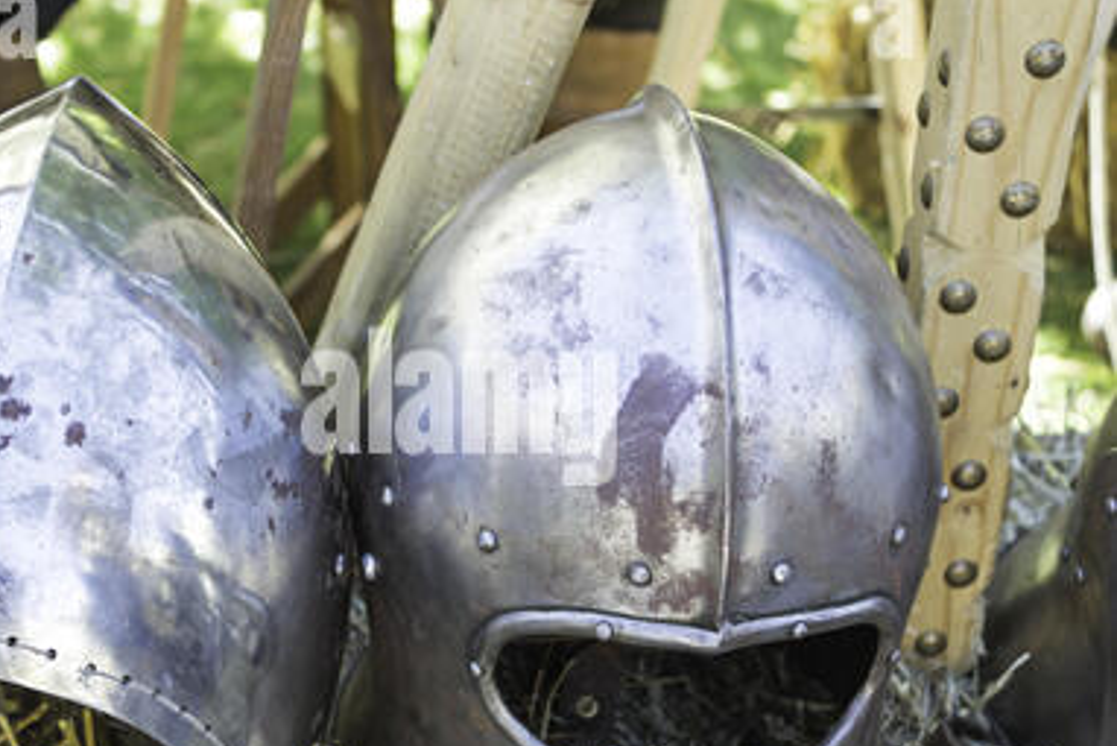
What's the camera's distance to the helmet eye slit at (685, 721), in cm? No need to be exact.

~109 cm.

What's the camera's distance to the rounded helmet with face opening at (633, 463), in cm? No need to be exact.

~88 cm.

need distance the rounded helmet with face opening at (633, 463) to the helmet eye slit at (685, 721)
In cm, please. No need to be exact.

~24 cm.

